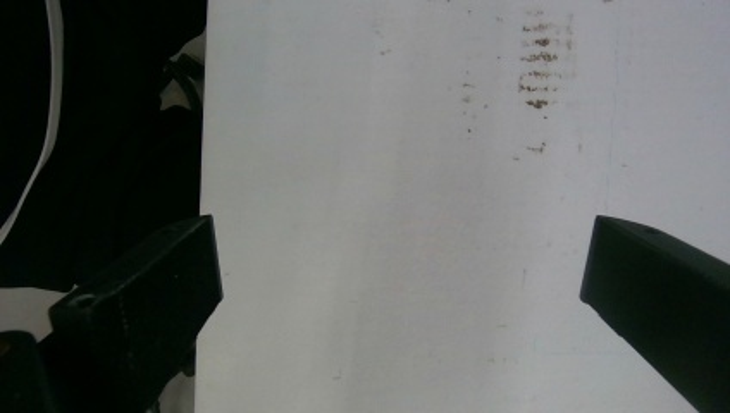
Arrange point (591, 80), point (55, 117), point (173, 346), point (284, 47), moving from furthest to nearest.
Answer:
point (55, 117), point (591, 80), point (284, 47), point (173, 346)

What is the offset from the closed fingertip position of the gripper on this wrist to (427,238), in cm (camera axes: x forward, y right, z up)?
(16.1, 3.7, -1.7)

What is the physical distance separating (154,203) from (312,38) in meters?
0.217

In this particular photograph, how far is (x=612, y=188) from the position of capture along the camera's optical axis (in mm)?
285

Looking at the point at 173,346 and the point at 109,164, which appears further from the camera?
the point at 109,164

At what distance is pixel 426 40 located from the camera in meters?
0.266

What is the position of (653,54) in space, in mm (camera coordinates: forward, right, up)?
(283, 221, 116)

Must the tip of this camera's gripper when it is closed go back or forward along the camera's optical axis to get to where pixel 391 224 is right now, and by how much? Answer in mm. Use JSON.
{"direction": "forward", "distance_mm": 158}

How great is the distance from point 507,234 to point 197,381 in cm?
24.8

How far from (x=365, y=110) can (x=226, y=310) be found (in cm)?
17.2

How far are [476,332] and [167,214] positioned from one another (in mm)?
291

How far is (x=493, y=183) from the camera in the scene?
27.6 centimetres

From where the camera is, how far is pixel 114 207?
33.9 cm

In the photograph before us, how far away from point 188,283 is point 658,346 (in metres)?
0.097

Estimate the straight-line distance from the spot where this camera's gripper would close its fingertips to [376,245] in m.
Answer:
0.159

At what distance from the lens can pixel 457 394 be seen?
0.924 feet

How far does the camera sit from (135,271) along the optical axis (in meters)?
0.065

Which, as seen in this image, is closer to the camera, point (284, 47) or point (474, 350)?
point (284, 47)

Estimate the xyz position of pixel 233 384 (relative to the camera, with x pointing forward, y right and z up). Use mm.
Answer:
(267, -94, -128)

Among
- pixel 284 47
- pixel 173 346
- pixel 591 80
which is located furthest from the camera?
pixel 591 80

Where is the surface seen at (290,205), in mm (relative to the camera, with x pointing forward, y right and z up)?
(263, -52, 0)

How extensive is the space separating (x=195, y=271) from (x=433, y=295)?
8.65 inches

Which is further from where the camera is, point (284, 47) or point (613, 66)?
point (613, 66)

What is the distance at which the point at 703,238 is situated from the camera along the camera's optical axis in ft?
0.966

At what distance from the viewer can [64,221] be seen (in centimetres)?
32.5

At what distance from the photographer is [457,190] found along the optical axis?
0.274 m

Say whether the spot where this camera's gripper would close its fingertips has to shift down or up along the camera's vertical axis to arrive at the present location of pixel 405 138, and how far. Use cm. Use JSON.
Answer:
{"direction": "up", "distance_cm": 5.5}
